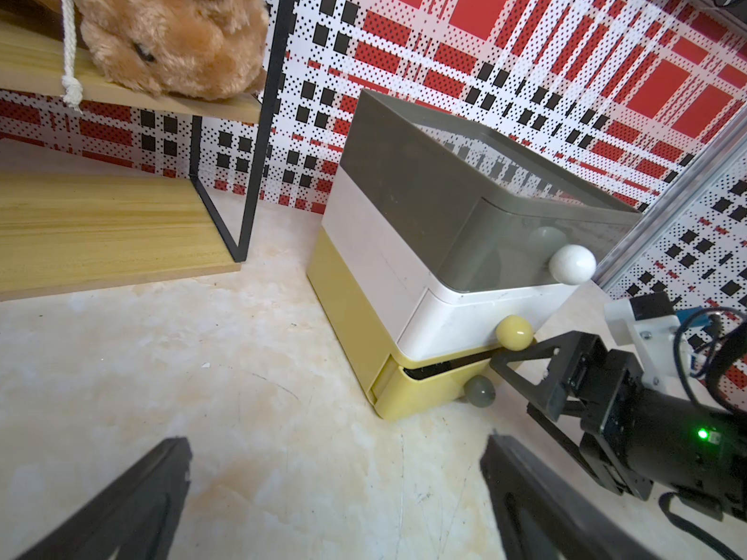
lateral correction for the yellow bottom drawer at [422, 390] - right
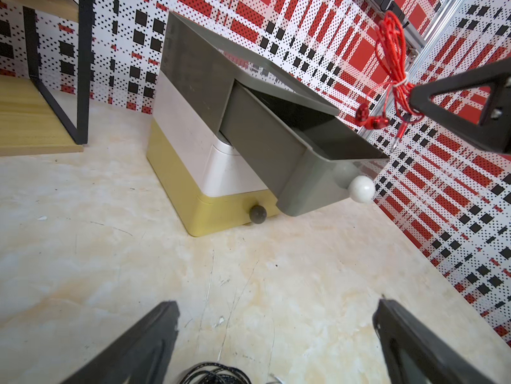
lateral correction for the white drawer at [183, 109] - left
